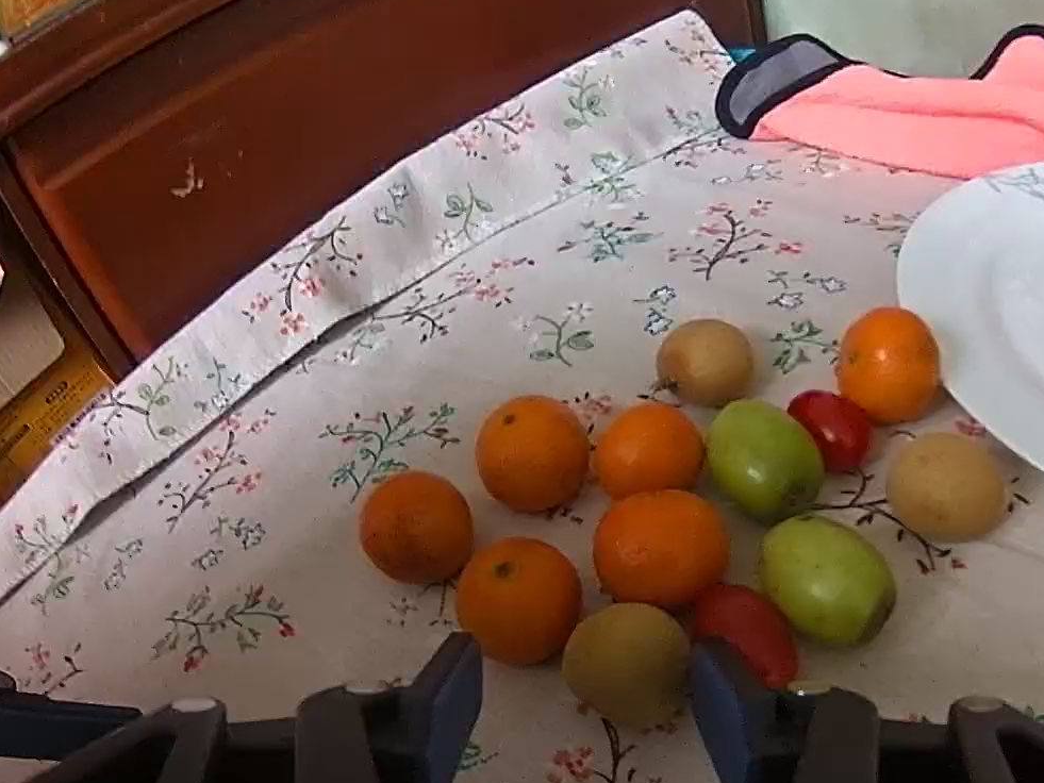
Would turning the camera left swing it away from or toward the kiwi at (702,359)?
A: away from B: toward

A: away from

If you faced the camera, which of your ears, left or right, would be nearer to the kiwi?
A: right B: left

B: left

